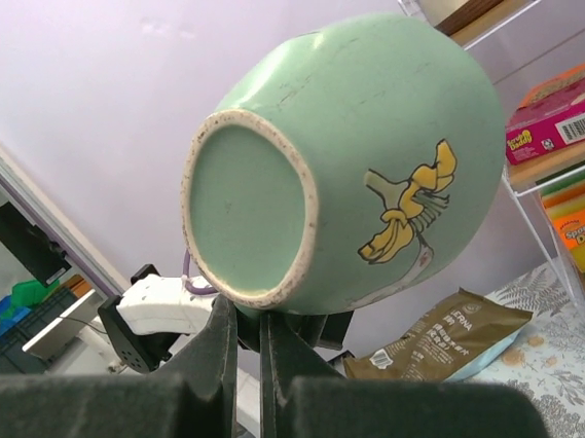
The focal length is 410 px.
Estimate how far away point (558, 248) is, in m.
0.603
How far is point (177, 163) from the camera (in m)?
0.736
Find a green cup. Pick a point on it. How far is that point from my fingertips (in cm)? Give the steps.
Where the fingertips would meet: pixel (252, 303), depth ≈ 14.9 cm
Green cup: pixel (341, 177), depth ≈ 8.7 cm
Forward = object depth - fingertip depth = 8.7 - 14.9 = -6.2 cm
Right of the fingertips ≈ 2.0 cm
Down from the fingertips ≈ -3.5 cm
Straight-line distance = √(forward² + right² + down²) = √((-6.2)² + 2.0² + (-3.5)²) = 7.4 cm
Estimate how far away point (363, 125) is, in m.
0.088
